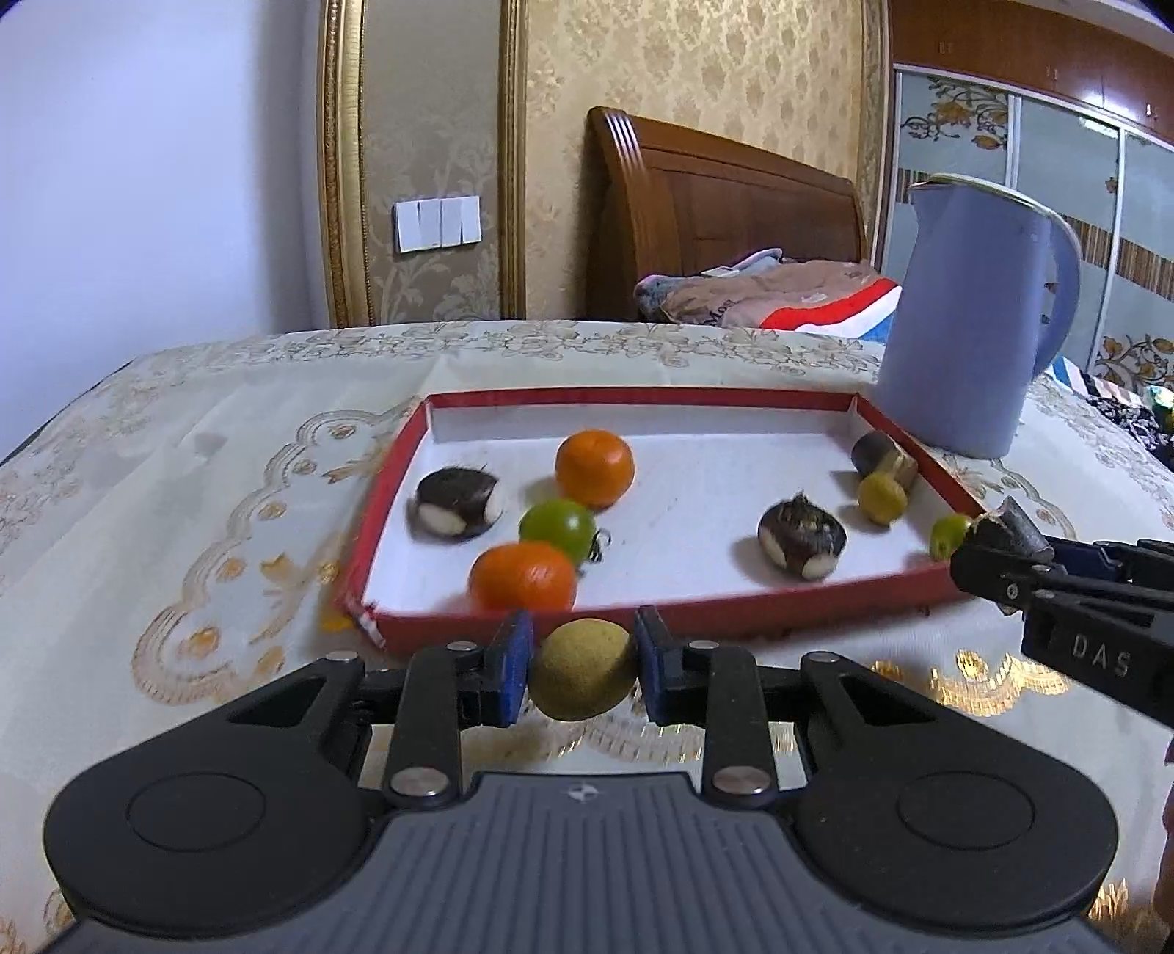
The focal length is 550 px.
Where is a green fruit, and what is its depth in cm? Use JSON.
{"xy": [564, 525], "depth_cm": 24.1}
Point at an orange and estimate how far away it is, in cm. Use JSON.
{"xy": [593, 461], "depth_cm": 28.4}
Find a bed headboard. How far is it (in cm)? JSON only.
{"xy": [690, 203], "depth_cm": 123.5}
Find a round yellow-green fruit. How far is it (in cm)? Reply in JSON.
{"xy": [585, 667], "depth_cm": 12.5}
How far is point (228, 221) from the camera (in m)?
0.660
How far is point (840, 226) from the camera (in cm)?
197.4
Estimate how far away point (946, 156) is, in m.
2.321
